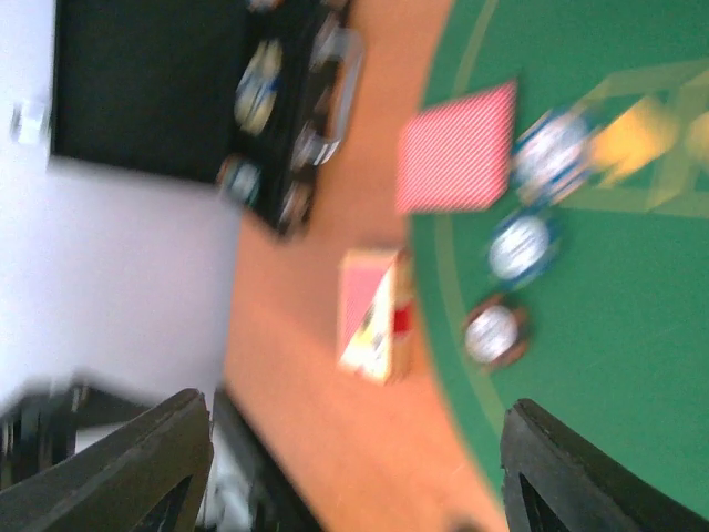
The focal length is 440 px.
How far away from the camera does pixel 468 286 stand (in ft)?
0.918

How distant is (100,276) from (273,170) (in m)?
0.314

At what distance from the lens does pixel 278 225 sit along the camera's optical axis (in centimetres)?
44.7

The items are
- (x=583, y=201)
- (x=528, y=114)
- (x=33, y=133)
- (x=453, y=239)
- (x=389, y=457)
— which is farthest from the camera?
(x=33, y=133)

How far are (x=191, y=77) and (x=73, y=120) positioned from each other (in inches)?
5.93

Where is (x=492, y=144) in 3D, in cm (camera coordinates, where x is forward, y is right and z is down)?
(25.4, 8.1, -7.1)

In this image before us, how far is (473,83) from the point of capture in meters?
0.281

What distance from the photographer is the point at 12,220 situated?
1.764 feet

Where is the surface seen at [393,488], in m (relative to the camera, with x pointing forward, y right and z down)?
(0.338, 0.030, 0.175)

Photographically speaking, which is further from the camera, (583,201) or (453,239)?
(453,239)

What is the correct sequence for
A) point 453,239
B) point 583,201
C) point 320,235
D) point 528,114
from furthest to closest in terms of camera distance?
1. point 320,235
2. point 453,239
3. point 528,114
4. point 583,201

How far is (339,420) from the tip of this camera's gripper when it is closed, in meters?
0.330

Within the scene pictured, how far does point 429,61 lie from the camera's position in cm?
31.8

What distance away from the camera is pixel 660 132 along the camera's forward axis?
0.624 feet

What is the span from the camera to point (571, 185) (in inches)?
8.68

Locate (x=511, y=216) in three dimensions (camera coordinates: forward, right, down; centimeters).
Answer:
(24.2, 8.7, -2.7)

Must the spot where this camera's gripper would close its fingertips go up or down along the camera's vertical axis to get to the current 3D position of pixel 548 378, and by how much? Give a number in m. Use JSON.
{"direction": "down", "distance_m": 0.027}

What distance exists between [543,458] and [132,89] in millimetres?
610

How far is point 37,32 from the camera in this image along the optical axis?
504mm

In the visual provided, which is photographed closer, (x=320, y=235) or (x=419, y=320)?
(x=419, y=320)

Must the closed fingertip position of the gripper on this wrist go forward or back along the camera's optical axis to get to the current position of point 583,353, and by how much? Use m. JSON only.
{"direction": "forward", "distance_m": 0.121}

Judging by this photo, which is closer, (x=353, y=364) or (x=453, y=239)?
(x=453, y=239)

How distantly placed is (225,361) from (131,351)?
140 mm

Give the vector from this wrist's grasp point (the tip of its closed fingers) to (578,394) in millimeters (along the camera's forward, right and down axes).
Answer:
(123, 112, 31)

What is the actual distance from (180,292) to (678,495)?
0.635 m

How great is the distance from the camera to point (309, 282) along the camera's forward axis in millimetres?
461

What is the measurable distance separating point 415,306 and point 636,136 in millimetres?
174
